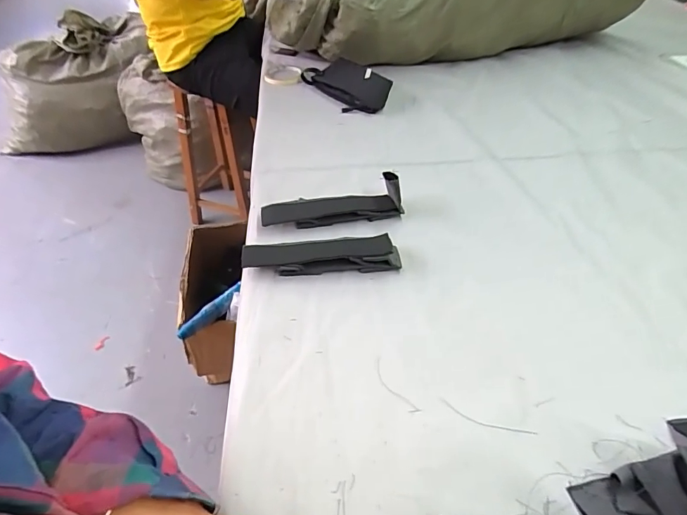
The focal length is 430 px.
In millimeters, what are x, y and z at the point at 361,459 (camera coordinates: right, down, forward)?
(16, 177, 378)

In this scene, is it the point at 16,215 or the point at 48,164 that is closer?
the point at 16,215

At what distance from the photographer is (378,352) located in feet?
1.494

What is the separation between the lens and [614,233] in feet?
1.923

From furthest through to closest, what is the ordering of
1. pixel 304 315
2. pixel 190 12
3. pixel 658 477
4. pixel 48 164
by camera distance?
pixel 48 164 → pixel 190 12 → pixel 304 315 → pixel 658 477

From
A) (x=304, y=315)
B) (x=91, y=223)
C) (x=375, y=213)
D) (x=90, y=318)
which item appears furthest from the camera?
(x=91, y=223)

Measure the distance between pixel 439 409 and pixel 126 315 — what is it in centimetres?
128.8

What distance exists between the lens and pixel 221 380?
1210 millimetres

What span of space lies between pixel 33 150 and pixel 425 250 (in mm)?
2322

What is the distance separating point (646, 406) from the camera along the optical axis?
41.8 cm

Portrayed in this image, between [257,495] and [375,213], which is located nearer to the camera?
[257,495]

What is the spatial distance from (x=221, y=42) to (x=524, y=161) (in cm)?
88.3

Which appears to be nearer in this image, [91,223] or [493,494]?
[493,494]

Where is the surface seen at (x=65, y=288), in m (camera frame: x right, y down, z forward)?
(-1.035, 0.116, 1.560)

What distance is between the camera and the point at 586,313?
0.490 m

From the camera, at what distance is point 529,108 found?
896mm

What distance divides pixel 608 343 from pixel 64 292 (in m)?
1.705

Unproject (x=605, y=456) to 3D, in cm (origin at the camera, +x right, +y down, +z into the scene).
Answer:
(22.4, 17.1, 38.2)

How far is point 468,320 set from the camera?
486mm

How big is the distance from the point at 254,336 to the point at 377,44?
74.8 centimetres

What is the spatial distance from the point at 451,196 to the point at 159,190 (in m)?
1.603

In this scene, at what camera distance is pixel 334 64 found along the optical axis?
94.6 centimetres

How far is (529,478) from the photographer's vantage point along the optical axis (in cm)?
36.3
